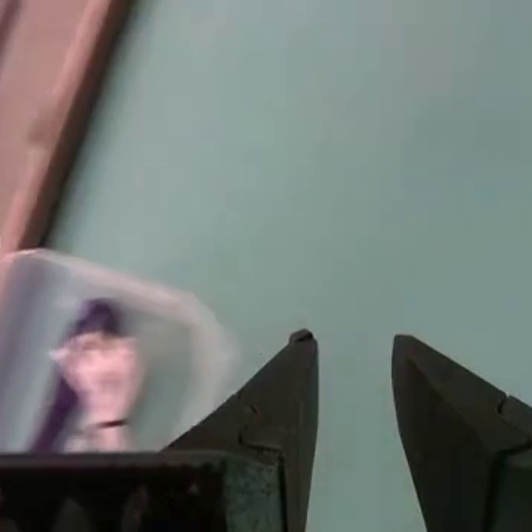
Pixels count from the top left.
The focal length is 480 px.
distance from fingertips to the bin seen at (89,368) = 298 mm
